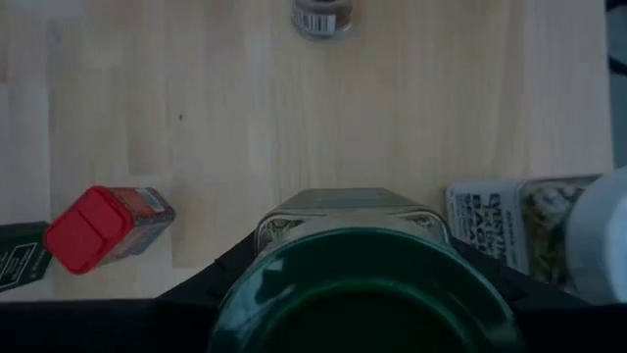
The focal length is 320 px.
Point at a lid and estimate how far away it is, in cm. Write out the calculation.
Location: (92, 226)
Endpoints: (58, 259), (118, 200)
Size in the image = sqrt((118 - 58)**2 + (259 - 200)**2) = 84 px
Real size ~ 6.6 cm
Distance from the camera = focal length * real size / size in the image = 320 * 6.6 / 84 = 25.1 cm
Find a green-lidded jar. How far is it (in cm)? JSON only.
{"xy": [358, 283], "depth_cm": 5.2}
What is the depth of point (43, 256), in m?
0.320
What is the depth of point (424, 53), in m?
0.183
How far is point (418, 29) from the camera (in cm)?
18.4
